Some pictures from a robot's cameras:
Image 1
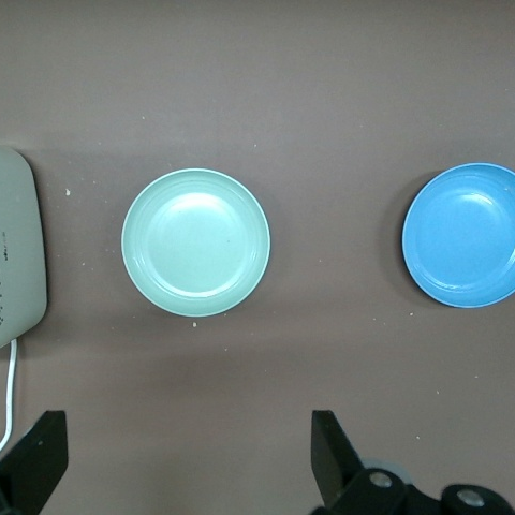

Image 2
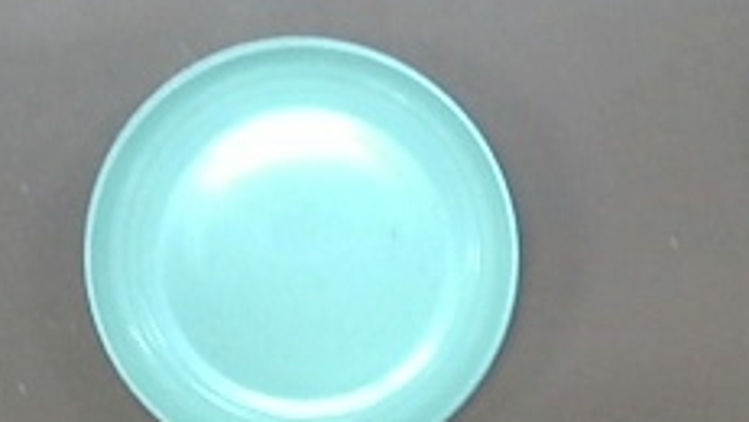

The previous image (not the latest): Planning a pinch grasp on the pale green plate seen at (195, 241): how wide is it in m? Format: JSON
{"estimate_m": 0.199}

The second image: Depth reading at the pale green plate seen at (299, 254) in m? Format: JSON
{"estimate_m": 0.590}

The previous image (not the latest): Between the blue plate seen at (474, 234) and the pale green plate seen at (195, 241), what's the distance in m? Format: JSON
{"estimate_m": 0.386}

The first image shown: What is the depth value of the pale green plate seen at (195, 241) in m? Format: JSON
{"estimate_m": 0.571}

